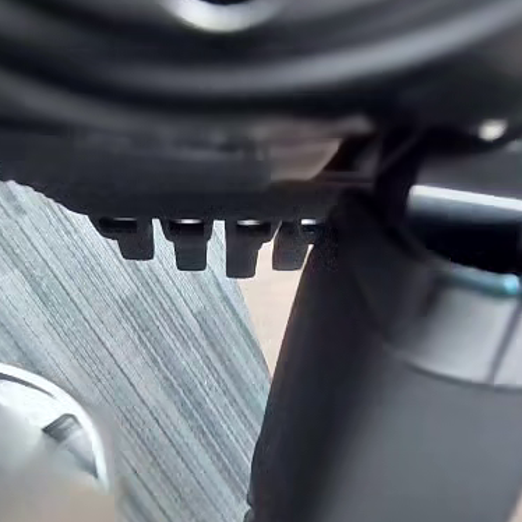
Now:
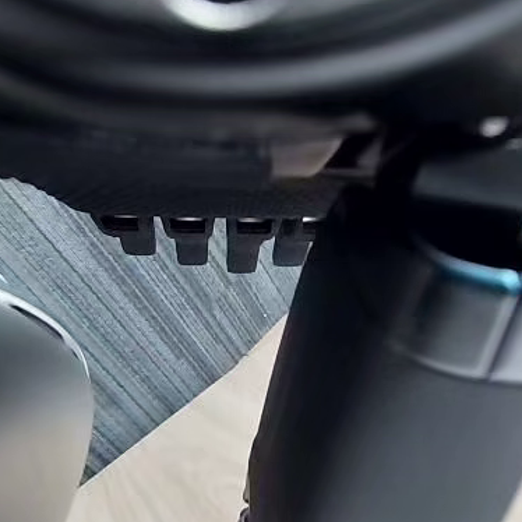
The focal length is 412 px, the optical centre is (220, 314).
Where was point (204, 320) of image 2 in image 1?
hidden
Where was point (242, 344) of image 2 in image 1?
hidden
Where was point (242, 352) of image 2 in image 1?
hidden
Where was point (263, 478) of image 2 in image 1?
on the gripper
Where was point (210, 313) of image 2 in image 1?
hidden
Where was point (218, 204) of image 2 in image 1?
on the gripper
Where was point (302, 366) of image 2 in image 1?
on the gripper
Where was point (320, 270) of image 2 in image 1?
on the gripper
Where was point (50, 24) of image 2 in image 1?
on the gripper
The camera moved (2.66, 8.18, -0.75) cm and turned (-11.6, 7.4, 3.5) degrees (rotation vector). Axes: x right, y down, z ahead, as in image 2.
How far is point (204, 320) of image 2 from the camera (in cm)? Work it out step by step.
Match in image 1: hidden, so can't triangulate
Estimated depth ≈ 68.5 cm
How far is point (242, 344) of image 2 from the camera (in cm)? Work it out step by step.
Match in image 1: hidden, so can't triangulate
Estimated depth ≈ 72.9 cm
